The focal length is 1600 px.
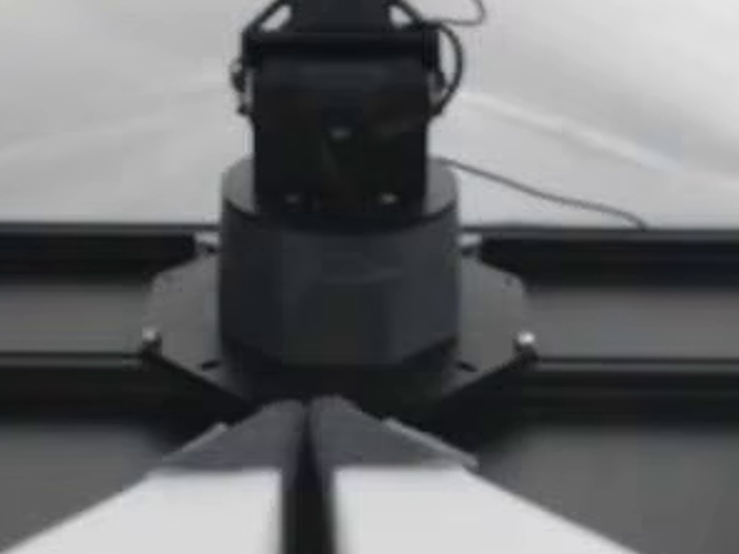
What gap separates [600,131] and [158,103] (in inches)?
11.05

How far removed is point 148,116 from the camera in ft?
3.374

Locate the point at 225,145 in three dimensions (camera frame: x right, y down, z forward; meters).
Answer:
(-0.094, -0.085, 1.042)

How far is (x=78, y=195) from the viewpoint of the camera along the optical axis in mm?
1036

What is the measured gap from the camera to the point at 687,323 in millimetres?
857

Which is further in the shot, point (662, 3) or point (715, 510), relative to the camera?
point (662, 3)

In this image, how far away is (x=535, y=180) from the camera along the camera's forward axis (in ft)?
3.344

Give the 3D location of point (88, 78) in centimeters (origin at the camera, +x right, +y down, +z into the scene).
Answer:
(-17.7, -12.5, 101.0)

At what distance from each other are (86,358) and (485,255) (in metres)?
0.256

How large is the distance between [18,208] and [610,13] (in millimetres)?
393

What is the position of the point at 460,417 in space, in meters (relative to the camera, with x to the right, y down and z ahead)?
(0.042, 0.066, 0.740)

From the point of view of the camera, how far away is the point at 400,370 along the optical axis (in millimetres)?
739

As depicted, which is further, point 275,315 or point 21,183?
point 21,183

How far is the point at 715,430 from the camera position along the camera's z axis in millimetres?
747

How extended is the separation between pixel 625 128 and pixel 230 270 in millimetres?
350

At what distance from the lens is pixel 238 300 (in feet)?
2.477

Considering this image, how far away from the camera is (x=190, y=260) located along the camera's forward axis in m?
0.924

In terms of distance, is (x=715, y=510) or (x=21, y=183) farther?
(x=21, y=183)

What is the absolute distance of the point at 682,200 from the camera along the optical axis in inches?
40.16

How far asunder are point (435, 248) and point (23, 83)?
381 millimetres

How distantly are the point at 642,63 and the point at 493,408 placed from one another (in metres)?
0.321
